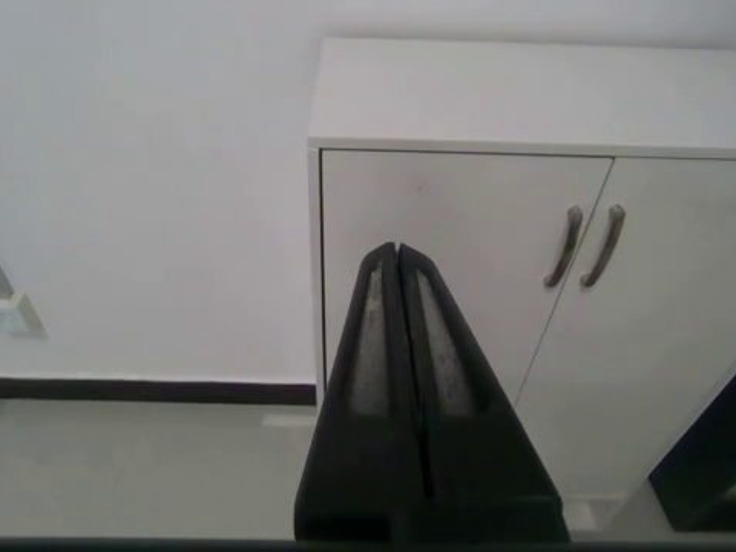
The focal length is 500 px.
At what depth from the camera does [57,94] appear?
59.3 cm

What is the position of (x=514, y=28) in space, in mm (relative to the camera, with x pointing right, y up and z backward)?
(162, 276, -567)

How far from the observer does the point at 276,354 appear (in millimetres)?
911

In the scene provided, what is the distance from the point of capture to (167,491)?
2.849 feet

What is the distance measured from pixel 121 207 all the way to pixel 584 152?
597mm

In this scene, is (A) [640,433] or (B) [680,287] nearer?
(B) [680,287]

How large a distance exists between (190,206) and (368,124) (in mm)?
403

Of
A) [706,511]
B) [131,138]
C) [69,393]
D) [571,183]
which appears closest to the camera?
[571,183]

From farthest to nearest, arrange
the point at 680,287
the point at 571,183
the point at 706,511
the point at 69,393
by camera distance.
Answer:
the point at 69,393 → the point at 706,511 → the point at 680,287 → the point at 571,183

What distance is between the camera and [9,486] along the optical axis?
0.862m

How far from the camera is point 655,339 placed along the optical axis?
1.722 ft

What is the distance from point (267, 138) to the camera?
25.04 inches

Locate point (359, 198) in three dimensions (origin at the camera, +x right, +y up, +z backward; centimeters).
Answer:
(-0.7, 6.0, -39.6)

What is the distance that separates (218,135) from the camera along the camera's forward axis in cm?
63.2

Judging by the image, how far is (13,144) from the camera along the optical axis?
0.633 m

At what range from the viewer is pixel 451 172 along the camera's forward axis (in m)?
0.387

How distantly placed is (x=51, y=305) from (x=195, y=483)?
1.285ft

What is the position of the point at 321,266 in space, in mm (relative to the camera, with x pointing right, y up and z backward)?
(-41, 8, -436)

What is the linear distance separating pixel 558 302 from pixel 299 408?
64.4cm

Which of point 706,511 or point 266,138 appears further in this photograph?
point 706,511

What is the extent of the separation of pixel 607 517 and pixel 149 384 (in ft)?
2.786

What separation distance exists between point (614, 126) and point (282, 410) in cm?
78.8

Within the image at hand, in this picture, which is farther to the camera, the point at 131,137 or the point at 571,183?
the point at 131,137
